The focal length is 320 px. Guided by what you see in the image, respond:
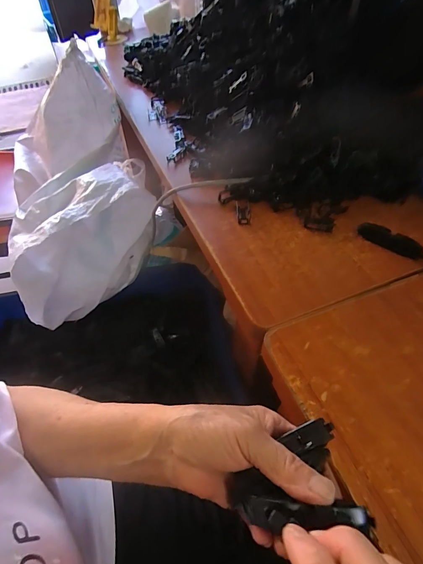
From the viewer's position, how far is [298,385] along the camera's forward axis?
315 millimetres

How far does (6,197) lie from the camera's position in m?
0.86

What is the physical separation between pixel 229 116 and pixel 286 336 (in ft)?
1.41

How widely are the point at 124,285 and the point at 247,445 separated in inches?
21.63

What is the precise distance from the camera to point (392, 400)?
0.31 meters

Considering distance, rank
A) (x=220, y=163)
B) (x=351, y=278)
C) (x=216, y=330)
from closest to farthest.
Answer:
1. (x=351, y=278)
2. (x=220, y=163)
3. (x=216, y=330)

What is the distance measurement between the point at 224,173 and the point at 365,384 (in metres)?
0.36

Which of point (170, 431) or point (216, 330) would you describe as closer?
point (170, 431)

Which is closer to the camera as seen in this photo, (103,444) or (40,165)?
(103,444)

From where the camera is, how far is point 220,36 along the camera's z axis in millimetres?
700

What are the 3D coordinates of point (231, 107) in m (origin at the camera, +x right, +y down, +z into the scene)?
(0.034, -0.321, 0.586)

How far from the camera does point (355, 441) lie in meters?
0.29

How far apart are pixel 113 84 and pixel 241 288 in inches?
29.08

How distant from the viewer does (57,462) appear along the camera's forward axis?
27.1 centimetres

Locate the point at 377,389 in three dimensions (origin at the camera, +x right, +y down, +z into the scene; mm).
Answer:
(156, 102, 316)

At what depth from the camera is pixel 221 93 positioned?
61.0cm

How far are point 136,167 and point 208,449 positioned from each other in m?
1.26

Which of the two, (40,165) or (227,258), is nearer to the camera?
(227,258)

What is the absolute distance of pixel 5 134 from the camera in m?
1.91

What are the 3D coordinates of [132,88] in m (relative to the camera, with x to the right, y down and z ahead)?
(-0.206, -0.502, 0.812)

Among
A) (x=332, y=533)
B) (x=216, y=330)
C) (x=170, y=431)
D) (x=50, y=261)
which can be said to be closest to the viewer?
(x=332, y=533)

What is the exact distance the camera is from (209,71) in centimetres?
66.6

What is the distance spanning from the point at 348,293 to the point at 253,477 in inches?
9.08
